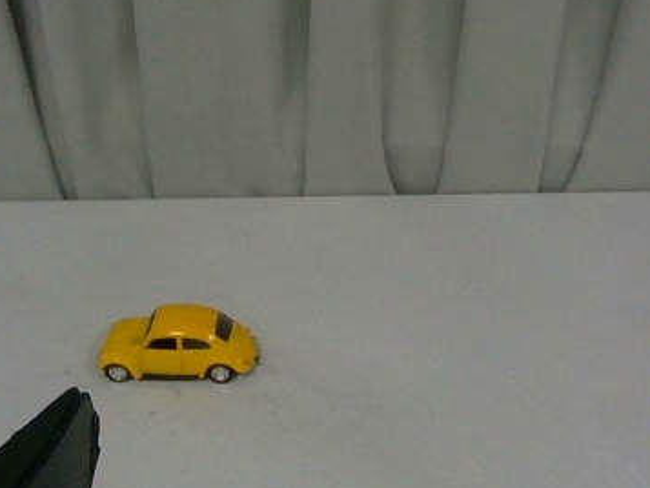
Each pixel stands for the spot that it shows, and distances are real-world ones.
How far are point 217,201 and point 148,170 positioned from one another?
0.240 ft

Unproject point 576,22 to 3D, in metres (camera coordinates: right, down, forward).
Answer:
(0.203, -0.179, 0.589)

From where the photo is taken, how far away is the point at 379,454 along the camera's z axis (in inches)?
17.00

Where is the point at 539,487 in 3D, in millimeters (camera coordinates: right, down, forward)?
(120, 137, 413)

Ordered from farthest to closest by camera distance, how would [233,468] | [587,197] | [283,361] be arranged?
[587,197], [283,361], [233,468]

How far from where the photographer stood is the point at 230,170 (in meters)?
0.637

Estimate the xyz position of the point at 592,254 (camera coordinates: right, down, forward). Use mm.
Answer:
(227, 8, 623)

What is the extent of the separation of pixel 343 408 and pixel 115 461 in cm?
14.2

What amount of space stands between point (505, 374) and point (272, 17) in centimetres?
32.0

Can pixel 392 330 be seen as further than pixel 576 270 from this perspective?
No

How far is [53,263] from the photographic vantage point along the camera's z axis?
599 mm

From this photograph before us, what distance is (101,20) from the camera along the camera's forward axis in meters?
0.562

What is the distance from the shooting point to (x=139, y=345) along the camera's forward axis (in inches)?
17.68

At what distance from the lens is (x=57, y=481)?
0.087 metres

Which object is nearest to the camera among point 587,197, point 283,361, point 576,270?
point 283,361

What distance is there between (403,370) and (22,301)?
0.297m

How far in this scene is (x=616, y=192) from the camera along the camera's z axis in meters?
0.701

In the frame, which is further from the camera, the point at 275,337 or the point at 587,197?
the point at 587,197

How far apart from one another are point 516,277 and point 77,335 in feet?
1.125

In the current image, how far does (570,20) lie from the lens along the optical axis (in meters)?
0.587

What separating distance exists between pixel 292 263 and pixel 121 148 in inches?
7.15

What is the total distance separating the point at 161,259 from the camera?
60.3 cm

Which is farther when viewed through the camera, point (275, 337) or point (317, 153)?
point (317, 153)
